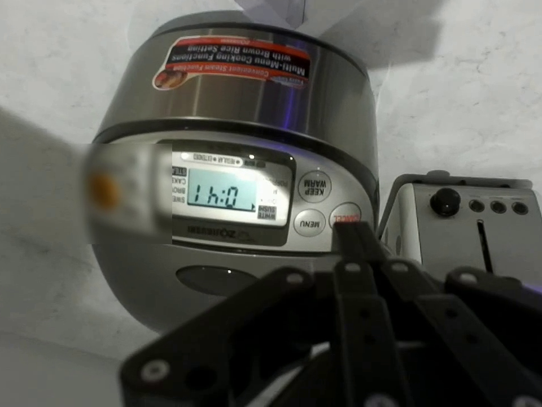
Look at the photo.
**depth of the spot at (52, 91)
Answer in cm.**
43.1 cm.

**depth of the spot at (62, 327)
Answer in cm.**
75.9 cm.

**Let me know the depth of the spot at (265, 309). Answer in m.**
0.105 m.

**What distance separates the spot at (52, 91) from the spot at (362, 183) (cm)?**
34.5 cm.

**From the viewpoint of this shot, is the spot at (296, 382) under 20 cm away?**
Yes.

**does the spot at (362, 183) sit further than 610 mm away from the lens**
No.

